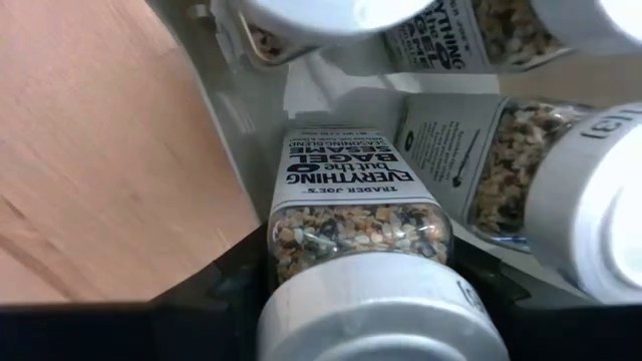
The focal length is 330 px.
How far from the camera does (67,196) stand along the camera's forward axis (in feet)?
0.513

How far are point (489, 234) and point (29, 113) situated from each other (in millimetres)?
194

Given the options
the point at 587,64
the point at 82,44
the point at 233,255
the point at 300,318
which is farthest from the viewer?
the point at 587,64

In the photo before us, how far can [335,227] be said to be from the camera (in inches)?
2.83

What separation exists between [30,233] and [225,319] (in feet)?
0.532

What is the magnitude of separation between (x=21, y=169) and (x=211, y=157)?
86 mm

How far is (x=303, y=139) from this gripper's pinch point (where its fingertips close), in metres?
0.039

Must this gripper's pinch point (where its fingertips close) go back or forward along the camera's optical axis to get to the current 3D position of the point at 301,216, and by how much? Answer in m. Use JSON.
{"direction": "back", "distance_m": 0.035}

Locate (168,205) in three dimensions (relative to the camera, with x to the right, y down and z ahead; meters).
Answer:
(-0.077, 0.012, 0.163)

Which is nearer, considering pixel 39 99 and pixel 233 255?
pixel 233 255

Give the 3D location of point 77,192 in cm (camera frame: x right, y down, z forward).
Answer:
(-11.7, 0.5, 15.6)

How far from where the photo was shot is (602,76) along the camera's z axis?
169 mm

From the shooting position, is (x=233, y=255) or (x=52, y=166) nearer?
(x=233, y=255)

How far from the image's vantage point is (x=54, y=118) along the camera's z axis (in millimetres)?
147

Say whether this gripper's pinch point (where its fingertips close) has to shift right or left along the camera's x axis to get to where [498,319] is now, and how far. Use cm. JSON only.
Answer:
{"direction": "right", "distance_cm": 2.4}

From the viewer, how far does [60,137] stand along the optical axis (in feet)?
0.490

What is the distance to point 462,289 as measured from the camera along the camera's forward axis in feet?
0.201

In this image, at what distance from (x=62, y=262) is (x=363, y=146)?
0.163 meters

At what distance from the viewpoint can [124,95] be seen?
0.486 feet

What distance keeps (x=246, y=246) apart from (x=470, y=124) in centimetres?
8.5

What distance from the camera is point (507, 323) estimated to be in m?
0.062

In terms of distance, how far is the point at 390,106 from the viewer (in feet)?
0.514

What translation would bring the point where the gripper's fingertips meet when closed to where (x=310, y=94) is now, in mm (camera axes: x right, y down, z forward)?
(-16, -58, 41)

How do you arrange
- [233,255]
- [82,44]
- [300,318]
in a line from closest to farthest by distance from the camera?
[300,318] → [233,255] → [82,44]

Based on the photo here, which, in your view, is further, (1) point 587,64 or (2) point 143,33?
(1) point 587,64

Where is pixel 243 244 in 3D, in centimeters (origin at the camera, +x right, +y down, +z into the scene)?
(-2.0, 1.6, 8.6)

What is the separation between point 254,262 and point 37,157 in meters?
0.141
